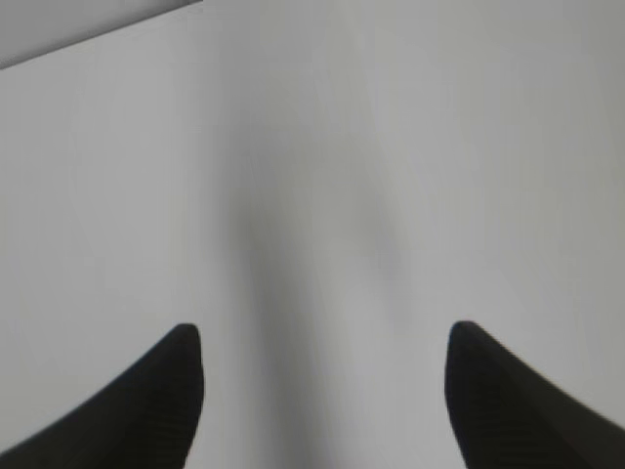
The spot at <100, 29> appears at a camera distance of 43.8 cm.
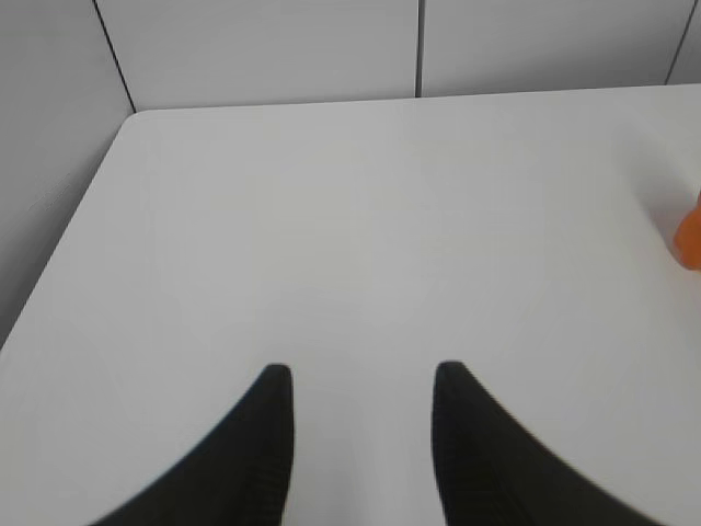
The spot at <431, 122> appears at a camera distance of 65.8 cm.
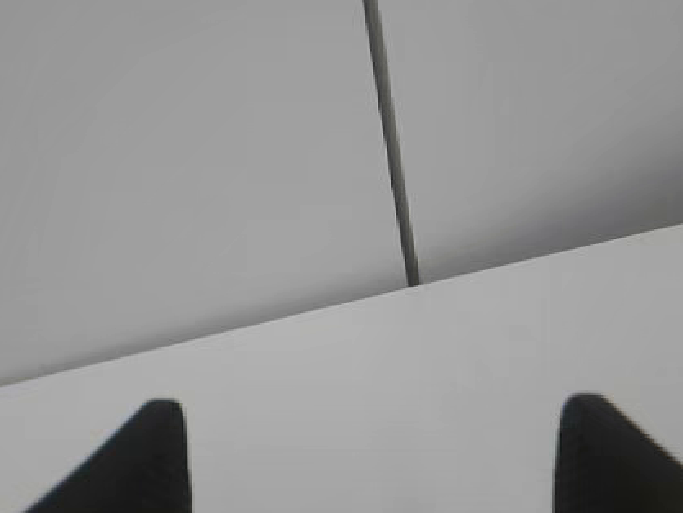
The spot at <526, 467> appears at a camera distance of 36.6 cm.
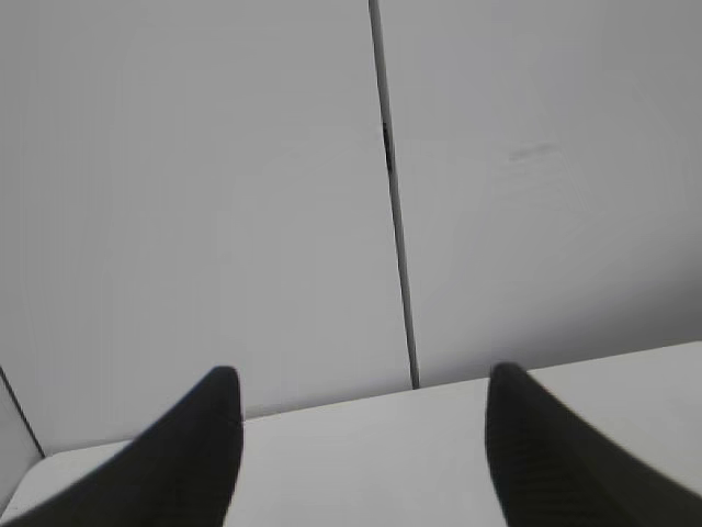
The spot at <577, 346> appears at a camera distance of 60.5 cm.
